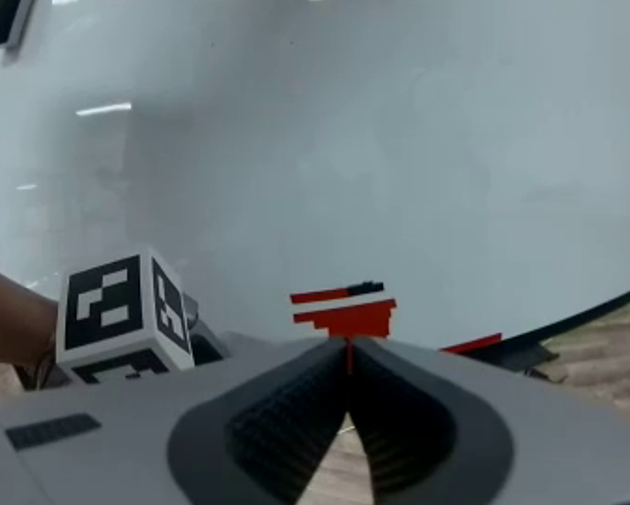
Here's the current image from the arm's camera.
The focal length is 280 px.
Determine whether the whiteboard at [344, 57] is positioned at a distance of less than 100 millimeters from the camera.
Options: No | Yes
No
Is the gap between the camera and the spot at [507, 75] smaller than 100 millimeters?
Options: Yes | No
No
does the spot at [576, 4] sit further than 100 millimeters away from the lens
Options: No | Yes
Yes
